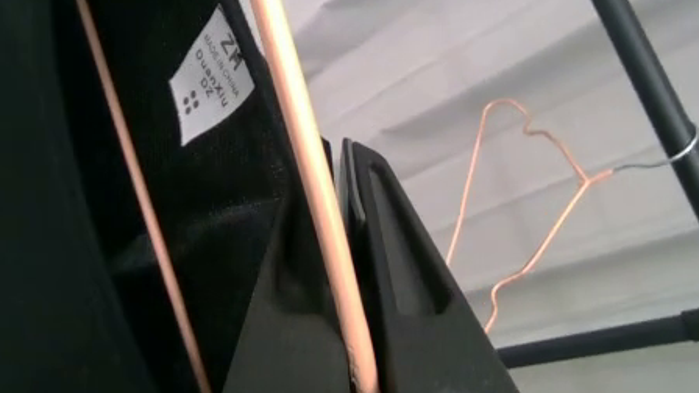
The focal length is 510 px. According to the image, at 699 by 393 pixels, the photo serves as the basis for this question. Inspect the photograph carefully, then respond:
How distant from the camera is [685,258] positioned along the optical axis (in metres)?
0.996

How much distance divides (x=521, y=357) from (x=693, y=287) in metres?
0.611

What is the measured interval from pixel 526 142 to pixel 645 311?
0.403 metres

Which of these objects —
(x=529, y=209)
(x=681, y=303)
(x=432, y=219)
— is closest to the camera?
(x=681, y=303)

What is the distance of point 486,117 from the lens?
1.214 metres

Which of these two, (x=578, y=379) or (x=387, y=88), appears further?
(x=387, y=88)

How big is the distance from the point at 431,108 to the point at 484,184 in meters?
0.237

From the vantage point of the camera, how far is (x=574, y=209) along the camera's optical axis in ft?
3.585

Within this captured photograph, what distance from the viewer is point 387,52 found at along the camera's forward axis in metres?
1.379

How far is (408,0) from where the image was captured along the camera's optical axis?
131.2 cm

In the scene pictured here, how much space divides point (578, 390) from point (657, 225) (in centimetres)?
37.1

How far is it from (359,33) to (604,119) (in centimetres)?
67.0

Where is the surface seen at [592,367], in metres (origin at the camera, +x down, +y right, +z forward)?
(0.337, 0.477, 1.069)

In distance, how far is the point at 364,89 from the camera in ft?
4.732

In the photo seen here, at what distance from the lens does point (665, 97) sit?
45.6 cm

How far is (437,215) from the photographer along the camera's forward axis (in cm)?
136.1

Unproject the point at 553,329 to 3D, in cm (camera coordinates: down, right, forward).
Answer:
(27.9, 42.4, 112.6)

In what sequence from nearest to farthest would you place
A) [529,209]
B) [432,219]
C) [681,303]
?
[681,303], [529,209], [432,219]

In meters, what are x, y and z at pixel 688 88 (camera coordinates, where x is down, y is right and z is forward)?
(-0.197, 0.608, 0.963)

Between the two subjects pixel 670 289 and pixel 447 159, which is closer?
pixel 670 289

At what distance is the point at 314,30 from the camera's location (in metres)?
1.453

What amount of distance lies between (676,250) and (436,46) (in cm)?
67.7

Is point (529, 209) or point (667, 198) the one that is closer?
point (667, 198)
